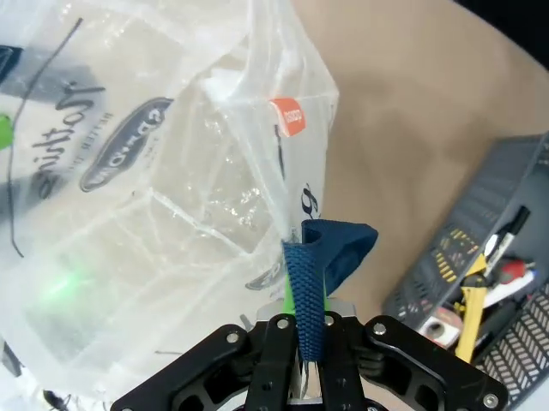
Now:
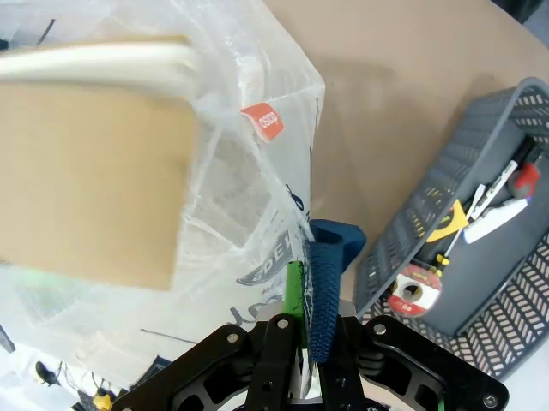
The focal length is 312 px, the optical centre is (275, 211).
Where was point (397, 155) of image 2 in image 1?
[423, 198]
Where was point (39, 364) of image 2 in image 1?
[48, 391]
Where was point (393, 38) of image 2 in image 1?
[419, 83]
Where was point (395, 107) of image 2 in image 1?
[422, 151]
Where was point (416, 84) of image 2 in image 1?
[441, 128]
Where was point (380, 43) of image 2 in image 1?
[407, 87]
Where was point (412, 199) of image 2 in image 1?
[436, 241]
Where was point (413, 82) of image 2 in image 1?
[438, 126]
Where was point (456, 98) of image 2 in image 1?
[478, 140]
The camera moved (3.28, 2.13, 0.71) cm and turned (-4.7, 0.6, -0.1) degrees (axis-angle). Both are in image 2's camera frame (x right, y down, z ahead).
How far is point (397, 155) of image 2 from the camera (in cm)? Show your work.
Match in image 1: (423, 198)
Lens distortion: too large to triangulate
Depth: about 34.6 cm
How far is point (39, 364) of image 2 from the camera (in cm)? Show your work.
Match in image 1: (48, 391)
Lens distortion: too large to triangulate
Depth: about 85.0 cm
